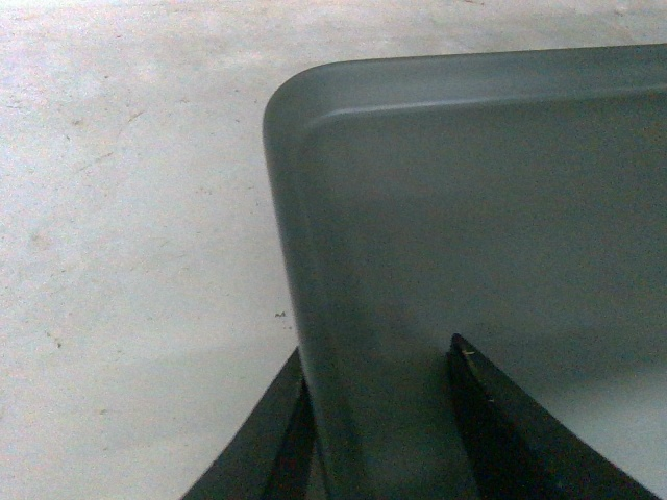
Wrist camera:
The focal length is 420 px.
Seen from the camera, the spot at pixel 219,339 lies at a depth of 10.4 cm.
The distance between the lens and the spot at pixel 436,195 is 13.1 cm.
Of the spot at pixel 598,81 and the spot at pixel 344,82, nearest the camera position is the spot at pixel 344,82.
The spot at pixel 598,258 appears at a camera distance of 12.3 cm.
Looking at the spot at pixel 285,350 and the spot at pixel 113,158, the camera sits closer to the spot at pixel 285,350.
